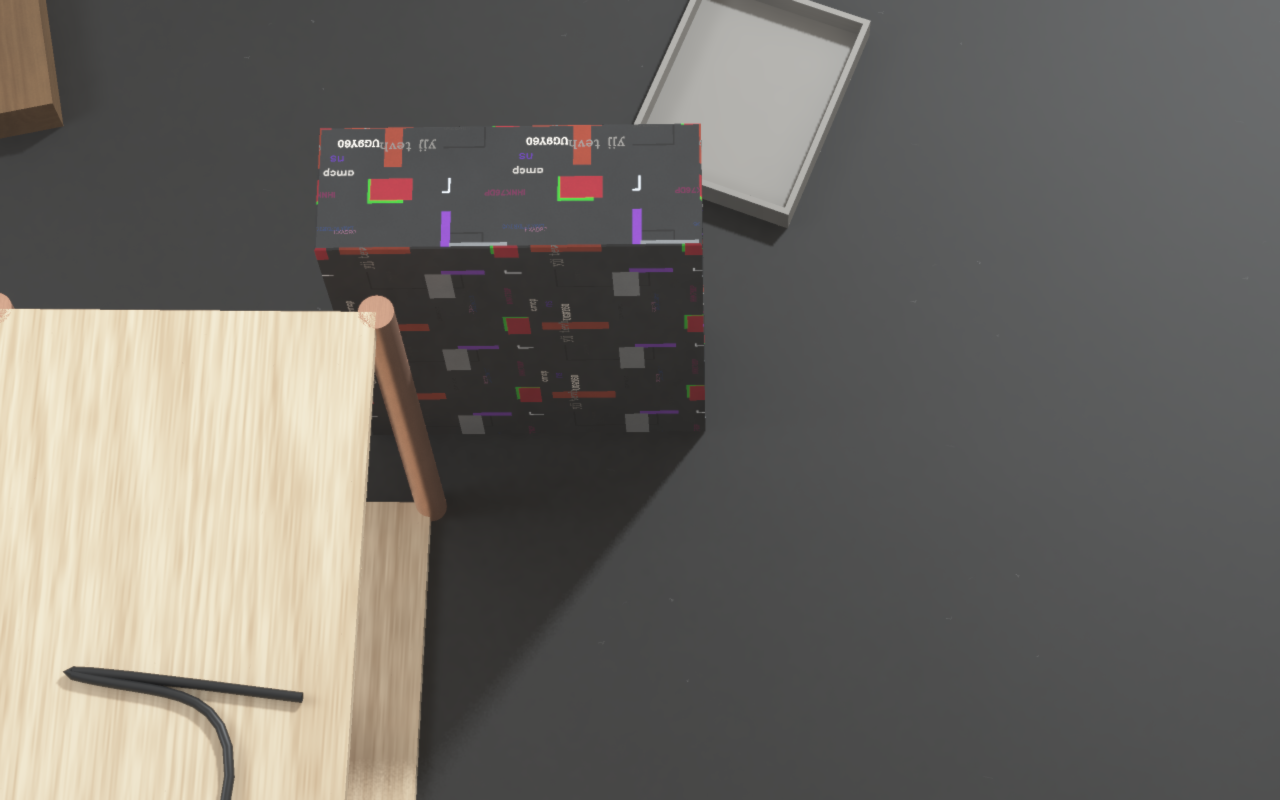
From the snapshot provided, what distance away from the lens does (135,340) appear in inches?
45.04

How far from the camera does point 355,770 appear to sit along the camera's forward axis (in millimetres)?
1308

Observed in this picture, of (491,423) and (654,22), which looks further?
(654,22)

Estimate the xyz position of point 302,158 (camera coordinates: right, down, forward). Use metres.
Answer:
(-0.177, -0.127, 1.440)

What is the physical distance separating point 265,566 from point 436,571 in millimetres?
252

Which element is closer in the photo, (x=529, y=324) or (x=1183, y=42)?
(x=529, y=324)

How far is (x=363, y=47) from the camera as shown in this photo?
146.5cm

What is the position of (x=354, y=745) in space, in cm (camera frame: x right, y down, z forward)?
(-13.6, 16.5, 131.2)

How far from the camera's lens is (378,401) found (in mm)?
1338

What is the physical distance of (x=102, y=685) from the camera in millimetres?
1084

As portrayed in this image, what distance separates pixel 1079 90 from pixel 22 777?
2.212 ft

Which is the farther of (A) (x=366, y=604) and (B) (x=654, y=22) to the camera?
(B) (x=654, y=22)

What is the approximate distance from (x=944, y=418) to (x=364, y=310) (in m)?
0.354

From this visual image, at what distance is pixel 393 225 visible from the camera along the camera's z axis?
1183 mm

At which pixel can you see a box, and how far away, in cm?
(526, 270), 119.9 cm

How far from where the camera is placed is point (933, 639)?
133.1 cm

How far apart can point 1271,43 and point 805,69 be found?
246 mm

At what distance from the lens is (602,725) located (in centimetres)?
131.9
